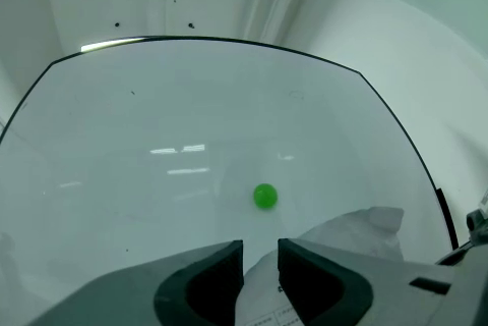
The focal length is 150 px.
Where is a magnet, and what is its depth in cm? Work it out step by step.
Position in the image: (265, 197)
Edges: (265, 183), (265, 209)
Size in the image = 209 − 183 = 26 px
True size ≈ 3.1 cm
Distance from the camera = focal length × true size ÷ size in the image = 150 × 3.1 ÷ 26 = 17.9 cm
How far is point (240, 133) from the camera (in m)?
0.227
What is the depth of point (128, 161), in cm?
16.4
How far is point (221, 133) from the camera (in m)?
0.218
